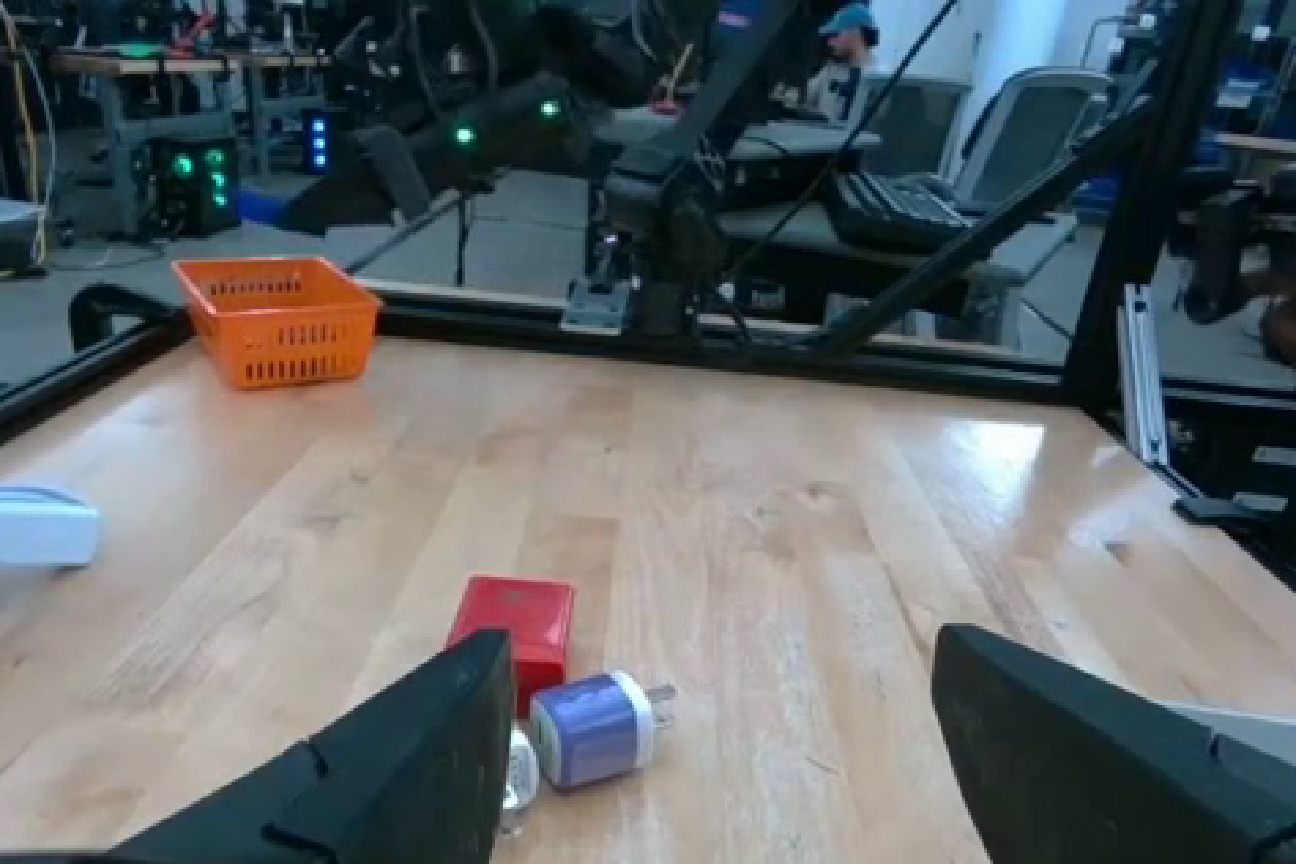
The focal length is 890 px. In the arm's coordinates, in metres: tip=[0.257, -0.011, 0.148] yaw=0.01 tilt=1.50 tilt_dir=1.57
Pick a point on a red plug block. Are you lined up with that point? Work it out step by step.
Red plug block: at (526, 605)
Spot straight below the gripper: below the picture
Offset right in the picture ≈ -0.043 m
Offset up in the picture ≈ 0.207 m
Picture right, in the arm's axes = (cos(yaw), sin(yaw)) = (cos(0.01), sin(0.01)) = (1.000, 0.010)
Picture up, in the arm's axes = (-sin(yaw), cos(yaw)) = (-0.010, 1.000)
Move = offset right * picture right + offset up * picture up = -0.043 * (1.000, 0.010) + 0.207 * (-0.010, 1.000) = (-0.045, 0.207) m
New position = tip + move = (0.257, -0.011) + (-0.045, 0.207) = (0.212, 0.196) m
Distance to move = sqrt((-0.045)^2 + 0.207^2) = 0.212 m
Lined up (within 0.02 m)? 0.212 >= 0.02, so no
